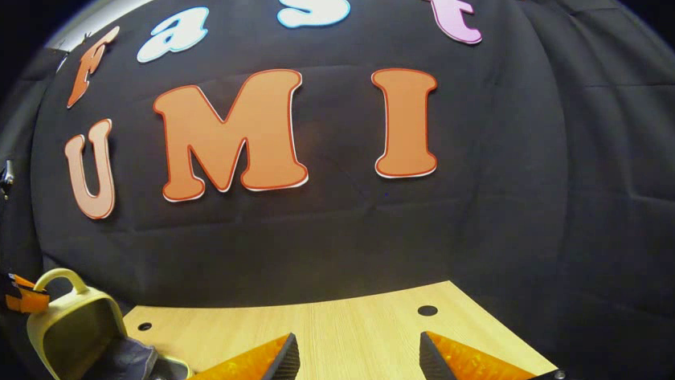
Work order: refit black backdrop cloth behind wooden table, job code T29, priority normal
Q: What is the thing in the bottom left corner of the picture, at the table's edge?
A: A yellowish-green container with a looped handle
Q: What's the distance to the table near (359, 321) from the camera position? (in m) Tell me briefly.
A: Estimated at 0.537 m.
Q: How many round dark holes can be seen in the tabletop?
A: There are two round dark holes in the tabletop.
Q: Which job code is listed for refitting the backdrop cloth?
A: T29
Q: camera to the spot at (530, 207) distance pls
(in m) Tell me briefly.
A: That's 0.559 m.
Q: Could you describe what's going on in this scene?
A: A gripper with two orange, dark-tipped fingers reaches over a light wooden table that is mostly bare. Behind it hangs a black cloth decorated with large colourful cutout letters. A yellowish-green container with a handle sits off to the left.
